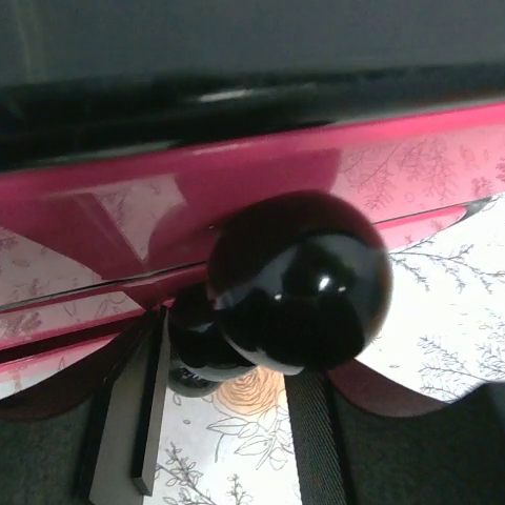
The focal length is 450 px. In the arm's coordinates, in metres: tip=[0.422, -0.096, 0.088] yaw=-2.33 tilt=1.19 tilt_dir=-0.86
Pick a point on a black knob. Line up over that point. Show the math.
Black knob: pixel (299, 265)
Going straight down, the gripper lands at: (221, 314)
Gap right in the picture: about -0.009 m, after correcting for the viewing angle (in raw pixels, the point is right of the landing spot)
Gap up in the picture: about -0.008 m, after correcting for the viewing angle (in raw pixels, the point is above the landing spot)
Picture right, in the arm's axes = (cos(yaw), sin(yaw)) = (cos(-2.33), sin(-2.33)) = (-0.688, -0.725)
Picture up, in the arm's axes = (-sin(yaw), cos(yaw)) = (0.725, -0.688)
Move = gap right * picture right + gap up * picture up = -0.009 * (-0.688, -0.725) + (-0.008) * (0.725, -0.688) = (0.000, 0.012) m
Goal = tip + move = (0.422, -0.096) + (0.000, 0.012) = (0.422, -0.084) m
Length of the move = sqrt(0.000^2 + 0.012^2) = 0.012 m
Lined up before moving (within 0.02 m)? 0.012 < 0.02, so yes
